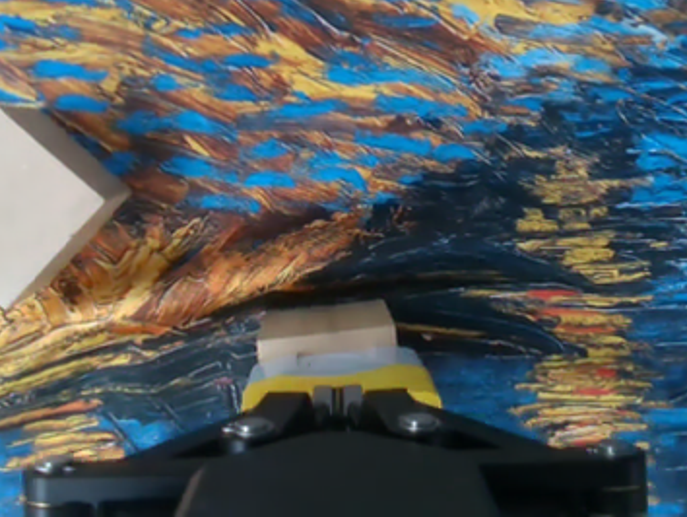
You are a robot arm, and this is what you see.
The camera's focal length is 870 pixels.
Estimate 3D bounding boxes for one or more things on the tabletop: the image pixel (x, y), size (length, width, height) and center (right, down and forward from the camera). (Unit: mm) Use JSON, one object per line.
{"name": "beige wooden cube", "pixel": [358, 325], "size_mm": [56, 13, 56], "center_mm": [-8, 29, 398]}

